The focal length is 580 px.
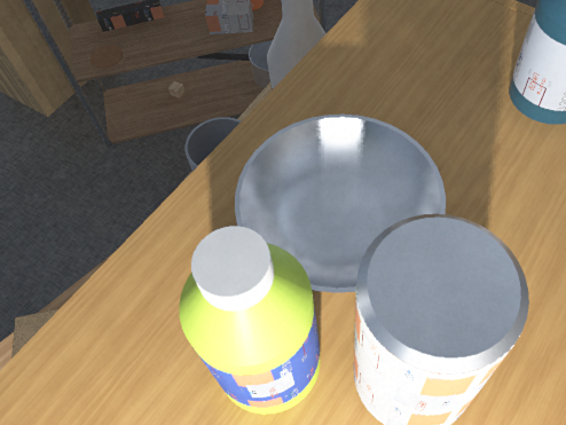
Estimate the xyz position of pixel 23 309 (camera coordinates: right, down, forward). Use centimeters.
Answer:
(-69.5, 26.1, 164.6)

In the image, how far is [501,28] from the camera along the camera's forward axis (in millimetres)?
452

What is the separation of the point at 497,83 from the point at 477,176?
9.0 centimetres

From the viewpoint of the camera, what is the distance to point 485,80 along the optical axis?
425 mm

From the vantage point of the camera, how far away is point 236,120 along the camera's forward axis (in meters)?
0.73

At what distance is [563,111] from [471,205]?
0.322 ft

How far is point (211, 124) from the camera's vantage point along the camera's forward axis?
74.0 centimetres

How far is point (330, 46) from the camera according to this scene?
45.8cm

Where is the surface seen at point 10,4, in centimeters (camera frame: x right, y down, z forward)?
(-76.1, -58.9, 169.8)

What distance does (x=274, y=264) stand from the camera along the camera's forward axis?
24.2cm

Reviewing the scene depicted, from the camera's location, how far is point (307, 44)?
1.915ft

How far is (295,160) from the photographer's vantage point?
388 millimetres

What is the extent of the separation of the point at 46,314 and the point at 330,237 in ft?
1.42

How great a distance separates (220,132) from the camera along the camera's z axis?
757mm

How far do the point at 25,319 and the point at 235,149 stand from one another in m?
0.39

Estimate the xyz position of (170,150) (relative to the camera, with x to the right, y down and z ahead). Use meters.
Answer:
(-0.355, -0.199, 1.884)
